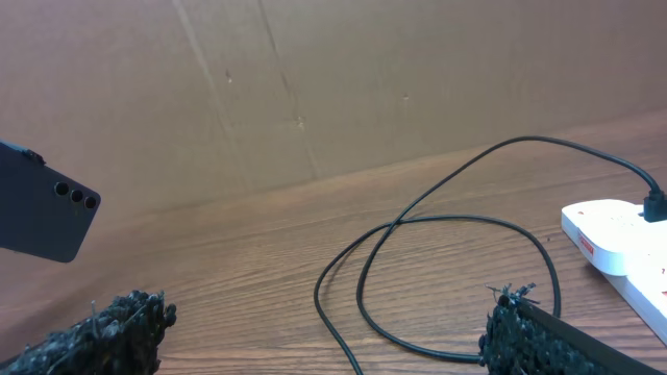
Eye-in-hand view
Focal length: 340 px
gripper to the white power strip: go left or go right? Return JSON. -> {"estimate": "right"}
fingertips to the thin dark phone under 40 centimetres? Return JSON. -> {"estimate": true}
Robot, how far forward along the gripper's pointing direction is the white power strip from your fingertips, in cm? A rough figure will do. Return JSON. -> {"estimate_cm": 15}
